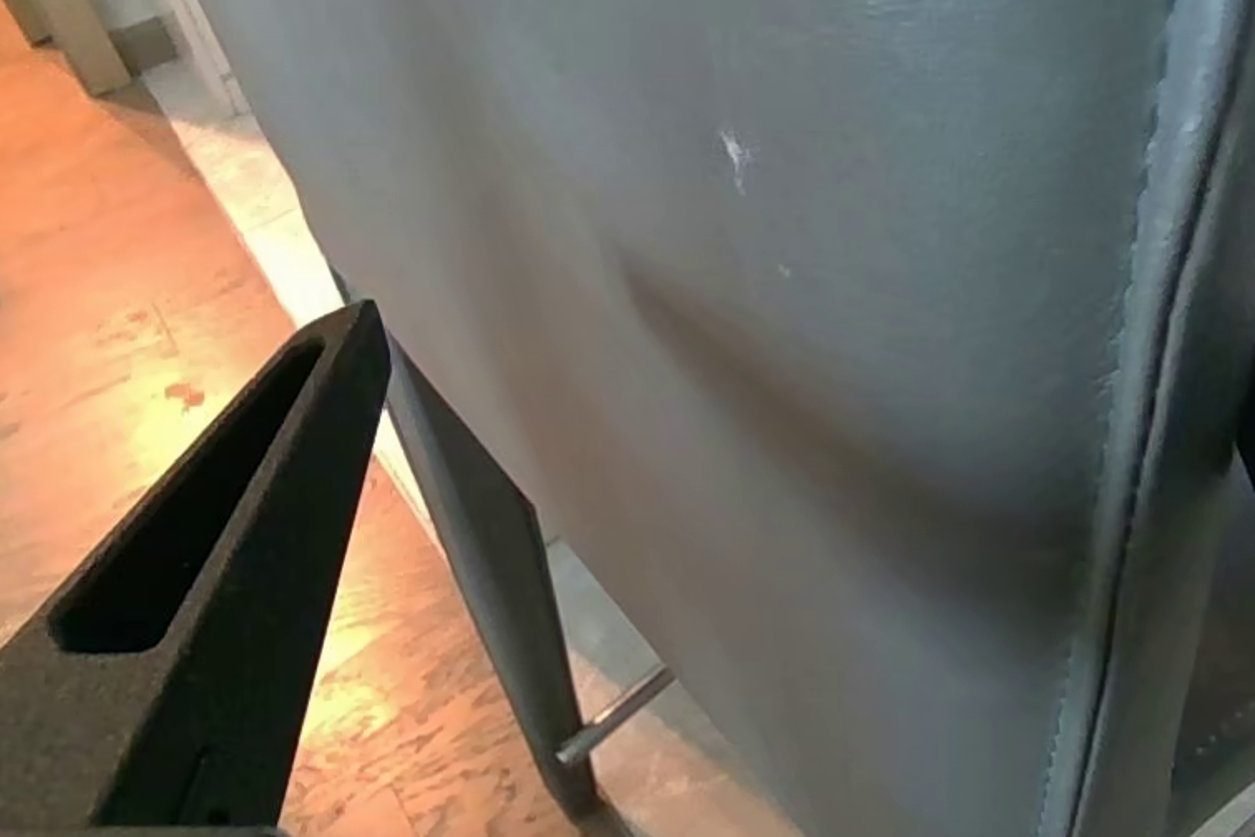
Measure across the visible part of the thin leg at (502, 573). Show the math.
Physical span: about 4.7 cm
Edge pixels: (460, 591), (544, 557)
Span in the image = sqrt((544 - 460)^2 + (591 - 557)^2) = 91 px
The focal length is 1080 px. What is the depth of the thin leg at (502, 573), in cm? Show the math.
Depth = focal length * physical span / span in the image = 1080 * 4.7 / 91 = 55.8 cm
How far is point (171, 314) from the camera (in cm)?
125.2
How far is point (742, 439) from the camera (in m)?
0.149
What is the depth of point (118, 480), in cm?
107.1
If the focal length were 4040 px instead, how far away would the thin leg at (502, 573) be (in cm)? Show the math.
Depth = focal length * physical span / span in the image = 4040 * 4.7 / 91 = 208.7 cm
